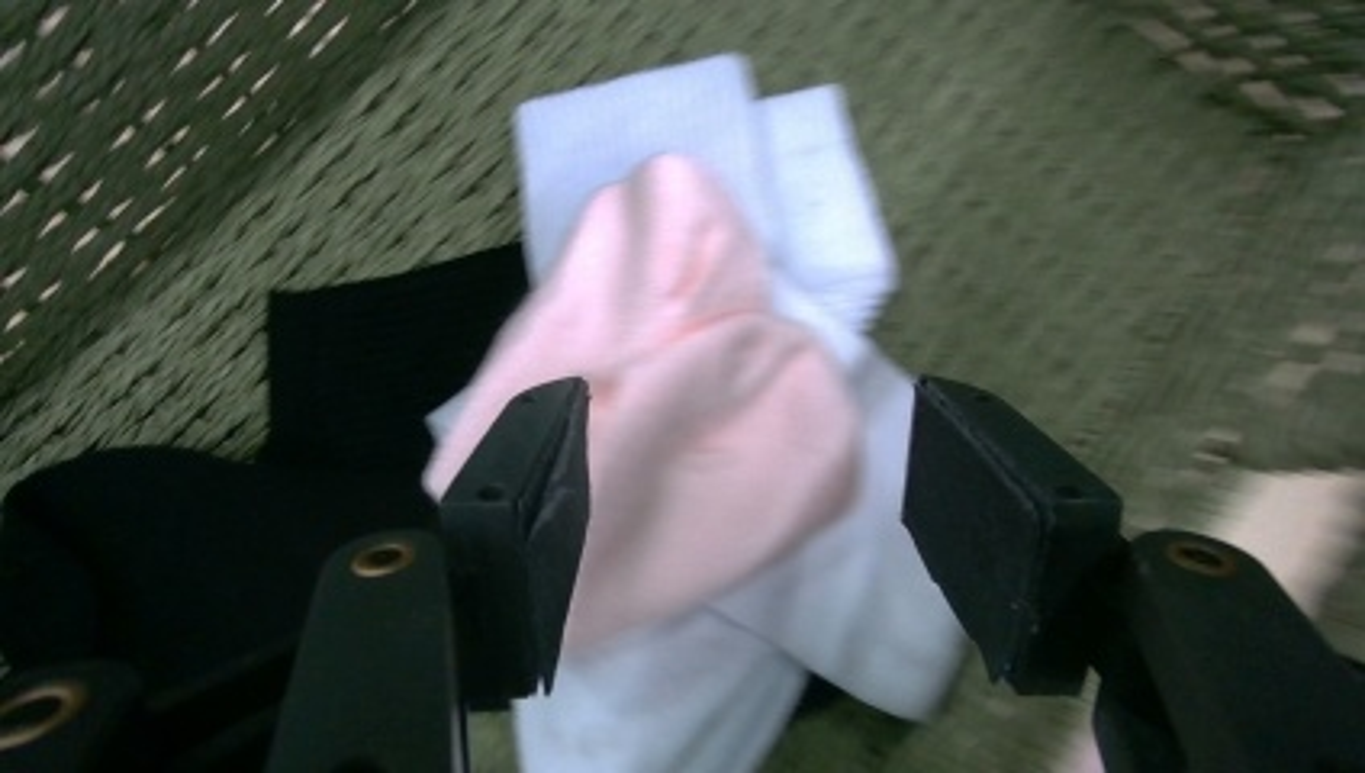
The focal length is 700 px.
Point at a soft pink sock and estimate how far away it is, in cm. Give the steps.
Location: (722, 420)
Edge pixels: (542, 287), (733, 585)
Apparent span = sqrt((733 - 542)^2 + (585 - 287)^2) = 354 px
True span ≈ 8.2 cm
Distance = focal length * true span / apparent span = 700 * 8.2 / 354 = 16.2 cm
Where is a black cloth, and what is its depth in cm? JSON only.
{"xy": [169, 542], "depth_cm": 17.4}
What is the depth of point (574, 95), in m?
0.204
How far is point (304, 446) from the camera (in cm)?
18.6
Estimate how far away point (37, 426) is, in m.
0.192
